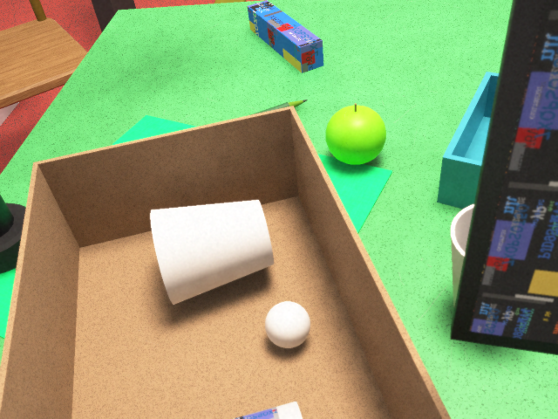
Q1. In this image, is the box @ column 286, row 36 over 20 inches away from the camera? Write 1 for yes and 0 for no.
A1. 1

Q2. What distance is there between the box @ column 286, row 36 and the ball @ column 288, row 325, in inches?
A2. 21.2 inches

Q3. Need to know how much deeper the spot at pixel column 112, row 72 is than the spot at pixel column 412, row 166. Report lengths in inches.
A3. 10.2 inches

